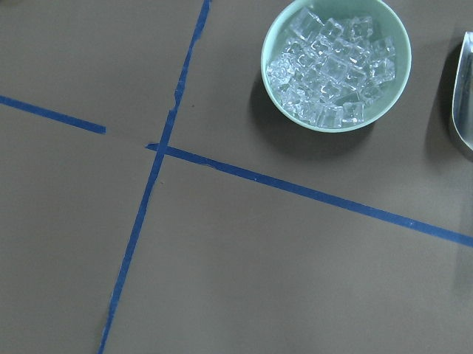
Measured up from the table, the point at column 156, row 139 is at 0.0 centimeters.
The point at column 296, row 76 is 3.6 centimeters above the table.
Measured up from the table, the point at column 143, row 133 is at 0.0 centimeters.
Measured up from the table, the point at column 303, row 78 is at 3.4 centimeters.
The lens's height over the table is 37.9 centimeters.
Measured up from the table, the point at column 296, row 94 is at 3.8 centimeters.
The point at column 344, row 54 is 3.1 centimeters above the table.
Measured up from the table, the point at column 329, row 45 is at 3.2 centimeters.
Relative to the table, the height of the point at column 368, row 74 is 3.3 centimeters.
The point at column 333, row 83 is 3.3 centimeters above the table.
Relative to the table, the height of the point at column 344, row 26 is 3.3 centimeters.
